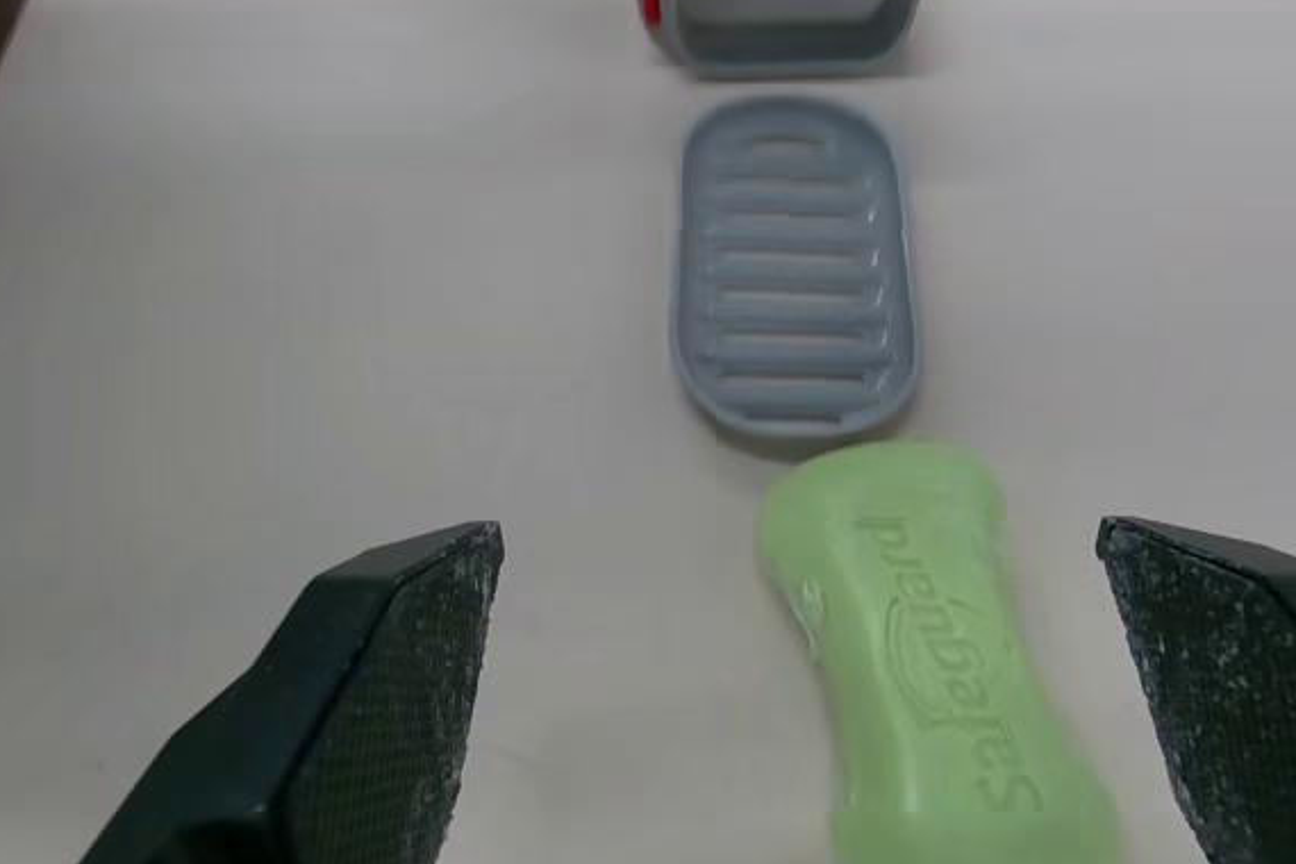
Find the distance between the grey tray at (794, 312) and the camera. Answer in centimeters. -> 20cm.
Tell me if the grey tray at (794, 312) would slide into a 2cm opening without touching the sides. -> No.
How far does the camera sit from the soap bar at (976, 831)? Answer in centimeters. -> 13cm.
